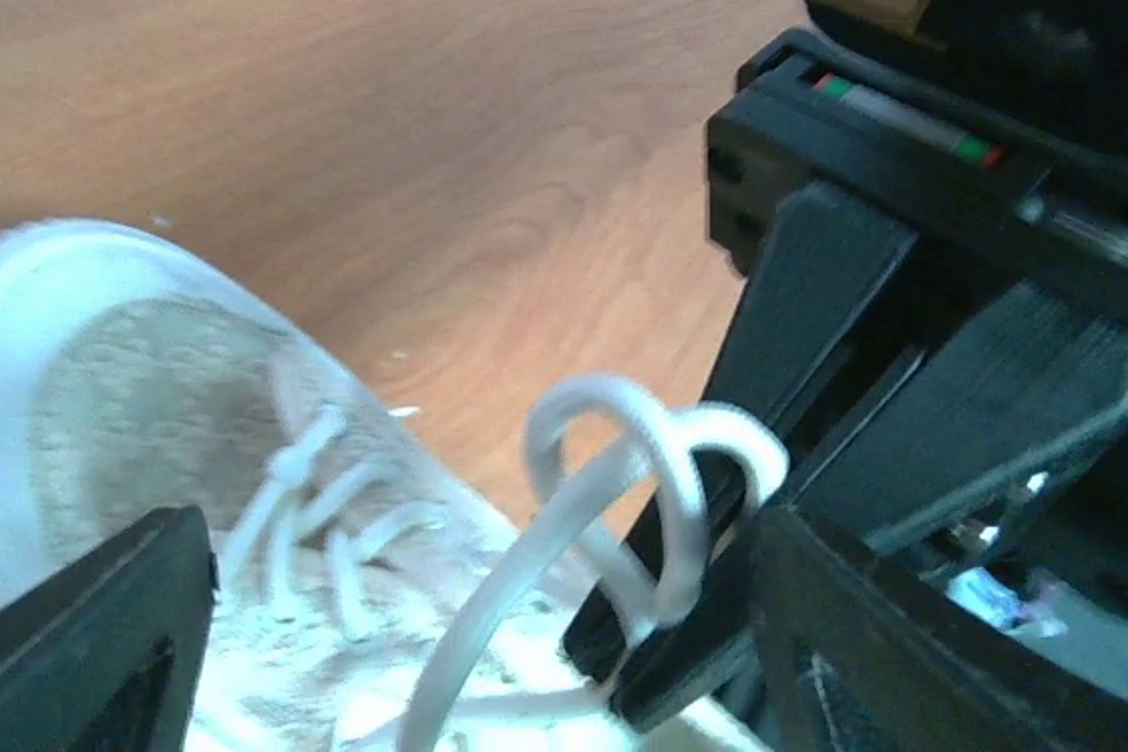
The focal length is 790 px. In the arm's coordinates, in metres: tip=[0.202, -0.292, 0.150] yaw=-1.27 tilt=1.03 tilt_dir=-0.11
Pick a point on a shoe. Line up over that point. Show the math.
Shoe: pixel (97, 381)
Where the gripper would land: (248, 602)
Offset right in the picture ~ -0.036 m
Offset up in the picture ~ 0.042 m
Picture right, in the arm's axes = (cos(yaw), sin(yaw)) = (cos(-1.27), sin(-1.27)) = (0.296, -0.955)
Picture up, in the arm's axes = (-sin(yaw), cos(yaw)) = (0.955, 0.296)
Move = offset right * picture right + offset up * picture up = -0.036 * (0.296, -0.955) + 0.042 * (0.955, 0.296) = (0.029, 0.047) m
Target = tip + move = (0.202, -0.292) + (0.029, 0.047) = (0.231, -0.245) m
Length of the move = sqrt(0.029**2 + 0.047**2) = 0.055 m
Lined up already (within 0.02 m)? 0.055 >= 0.02, so no
